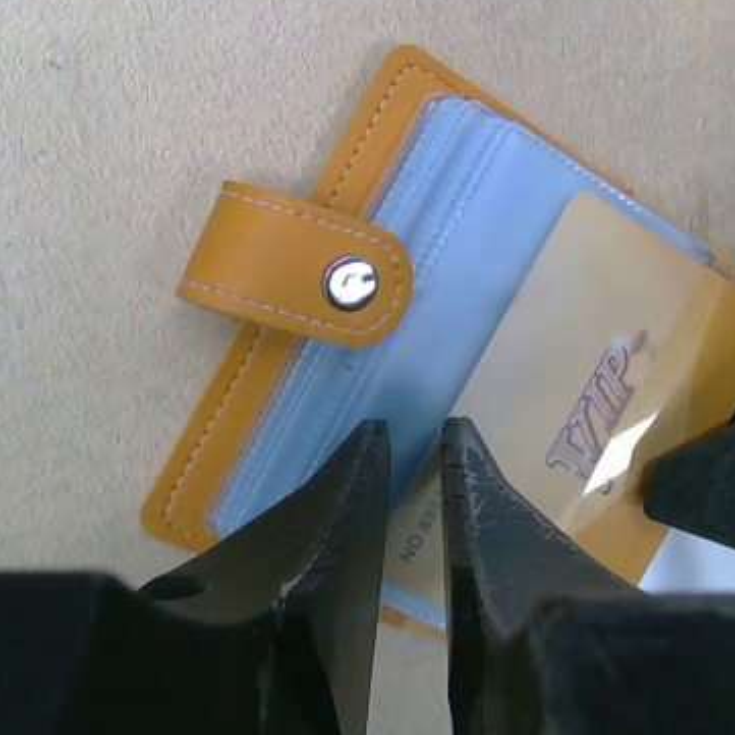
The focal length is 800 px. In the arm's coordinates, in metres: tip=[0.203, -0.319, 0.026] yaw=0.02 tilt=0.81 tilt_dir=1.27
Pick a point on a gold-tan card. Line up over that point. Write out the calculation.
Gold-tan card: pixel (626, 349)
Going straight down, the gripper lands at: (414, 437)
Offset right in the picture ≈ 0.044 m
Offset up in the picture ≈ 0.015 m
Picture right, in the arm's axes = (cos(yaw), sin(yaw)) = (cos(0.02), sin(0.02)) = (1.000, 0.020)
Picture up, in the arm's axes = (-sin(yaw), cos(yaw)) = (-0.020, 1.000)
Move = offset right × picture right + offset up × picture up = 0.044 × (1.000, 0.020) + 0.015 × (-0.020, 1.000) = (0.044, 0.016) m
Goal = tip + move = (0.203, -0.319) + (0.044, 0.016) = (0.247, -0.303) m
Length of the move = √(0.044² + 0.016²) = 0.047 m
Lined up to begin with (within 0.02 m)? 0.047 ≥ 0.02, so no
